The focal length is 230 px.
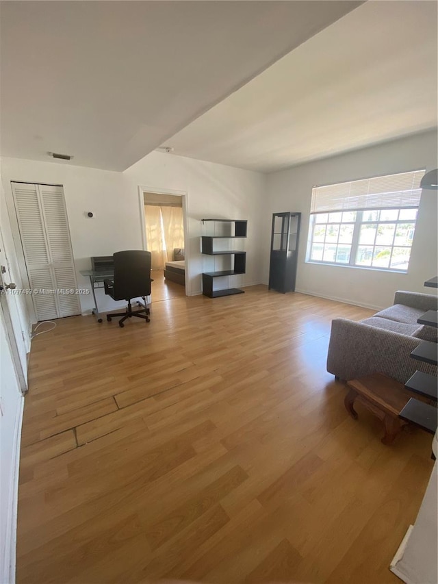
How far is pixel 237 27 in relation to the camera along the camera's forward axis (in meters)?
1.11

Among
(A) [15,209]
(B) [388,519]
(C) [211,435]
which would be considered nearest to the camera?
(B) [388,519]

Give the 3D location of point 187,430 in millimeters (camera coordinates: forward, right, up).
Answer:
(1632, -225, -1005)

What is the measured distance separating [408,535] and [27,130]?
3971 mm

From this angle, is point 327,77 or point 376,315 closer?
point 327,77

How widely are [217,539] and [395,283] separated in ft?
14.5

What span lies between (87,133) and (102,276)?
1853 millimetres

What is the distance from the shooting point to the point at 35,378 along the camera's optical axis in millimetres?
2227

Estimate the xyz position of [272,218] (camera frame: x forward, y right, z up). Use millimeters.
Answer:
(5875, 1381, 1907)

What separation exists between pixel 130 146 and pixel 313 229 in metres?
3.99

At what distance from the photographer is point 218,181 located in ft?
16.5

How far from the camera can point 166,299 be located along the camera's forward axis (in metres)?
4.86

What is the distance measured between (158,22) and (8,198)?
3.32 meters

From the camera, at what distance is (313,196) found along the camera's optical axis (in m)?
4.90

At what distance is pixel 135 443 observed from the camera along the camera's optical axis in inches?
60.7

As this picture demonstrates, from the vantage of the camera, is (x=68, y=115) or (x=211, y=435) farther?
(x=68, y=115)

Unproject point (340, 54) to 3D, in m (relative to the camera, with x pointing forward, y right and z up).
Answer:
(1.82, 0.98, 1.92)

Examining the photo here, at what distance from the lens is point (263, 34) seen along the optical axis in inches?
46.0

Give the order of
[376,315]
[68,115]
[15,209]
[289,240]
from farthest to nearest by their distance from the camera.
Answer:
[289,240] → [15,209] → [376,315] → [68,115]

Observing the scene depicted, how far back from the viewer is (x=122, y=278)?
3.19m

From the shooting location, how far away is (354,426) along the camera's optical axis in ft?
5.52

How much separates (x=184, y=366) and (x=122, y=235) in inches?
109
